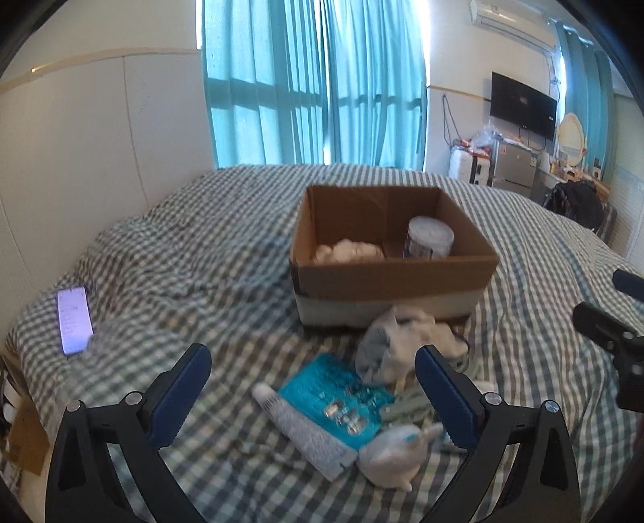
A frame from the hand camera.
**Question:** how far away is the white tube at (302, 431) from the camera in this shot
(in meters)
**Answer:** About 0.180 m.

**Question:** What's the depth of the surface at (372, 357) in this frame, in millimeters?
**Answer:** It's roughly 210 mm from the lens.

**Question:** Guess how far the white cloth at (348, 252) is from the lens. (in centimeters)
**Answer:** Close to 33.2 cm.

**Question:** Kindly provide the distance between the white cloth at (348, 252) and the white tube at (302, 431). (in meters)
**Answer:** I get 0.230 m.

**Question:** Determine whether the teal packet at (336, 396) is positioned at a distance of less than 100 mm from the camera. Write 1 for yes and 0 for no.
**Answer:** 0

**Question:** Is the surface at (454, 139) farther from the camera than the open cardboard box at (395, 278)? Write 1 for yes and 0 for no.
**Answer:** 1

